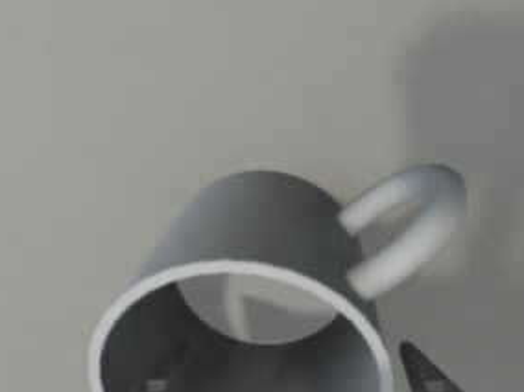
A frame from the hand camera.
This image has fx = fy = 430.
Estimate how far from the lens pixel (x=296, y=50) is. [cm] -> Roughly 15 cm from the viewpoint.
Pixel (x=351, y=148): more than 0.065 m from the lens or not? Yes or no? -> Yes
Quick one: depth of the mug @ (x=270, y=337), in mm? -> Approximately 185 mm.
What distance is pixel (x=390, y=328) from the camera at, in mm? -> 183 mm, roughly.
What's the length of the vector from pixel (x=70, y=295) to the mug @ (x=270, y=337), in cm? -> Best guess: 9 cm.
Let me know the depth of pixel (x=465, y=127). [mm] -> I'd say 156 mm.
